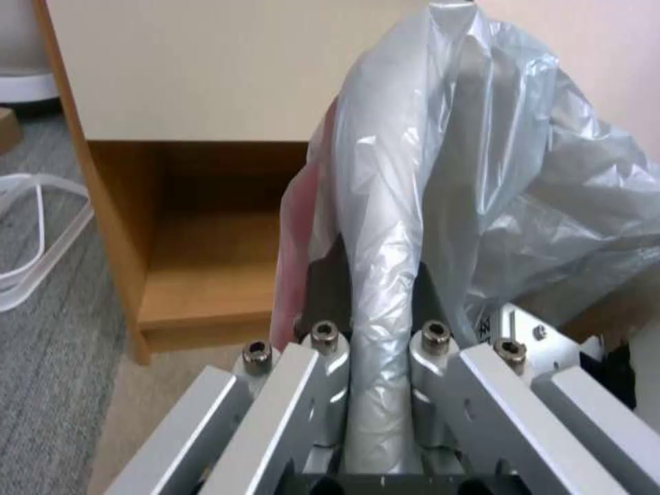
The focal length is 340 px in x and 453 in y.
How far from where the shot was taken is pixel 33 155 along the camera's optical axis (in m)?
0.788

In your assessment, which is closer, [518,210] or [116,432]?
[518,210]

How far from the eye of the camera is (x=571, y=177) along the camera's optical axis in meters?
0.142

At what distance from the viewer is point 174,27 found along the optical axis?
0.957 feet

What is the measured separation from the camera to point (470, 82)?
116 mm

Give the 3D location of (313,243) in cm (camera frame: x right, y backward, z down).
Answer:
(-0.7, -13.8, -0.2)

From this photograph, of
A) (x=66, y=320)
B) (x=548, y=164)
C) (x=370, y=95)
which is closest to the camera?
(x=370, y=95)

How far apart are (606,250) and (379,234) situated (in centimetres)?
13.0

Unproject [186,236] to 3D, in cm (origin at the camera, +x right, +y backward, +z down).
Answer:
(-24.7, -58.0, -1.7)

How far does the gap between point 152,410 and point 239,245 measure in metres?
0.226

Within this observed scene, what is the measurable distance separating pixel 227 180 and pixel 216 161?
4.1 centimetres

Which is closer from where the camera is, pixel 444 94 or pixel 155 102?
pixel 444 94

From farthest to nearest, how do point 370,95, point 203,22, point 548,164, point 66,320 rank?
point 66,320, point 203,22, point 548,164, point 370,95

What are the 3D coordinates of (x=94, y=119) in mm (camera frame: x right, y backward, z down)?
(-225, -319, -93)

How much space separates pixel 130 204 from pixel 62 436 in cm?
24.1

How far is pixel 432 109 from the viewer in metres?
0.109

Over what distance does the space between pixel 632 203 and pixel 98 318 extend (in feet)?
2.145

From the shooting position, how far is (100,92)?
1.009ft

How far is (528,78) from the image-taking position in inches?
4.74

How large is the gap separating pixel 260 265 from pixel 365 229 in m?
0.472

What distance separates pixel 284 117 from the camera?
354 millimetres

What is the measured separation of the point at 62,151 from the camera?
81.0 cm
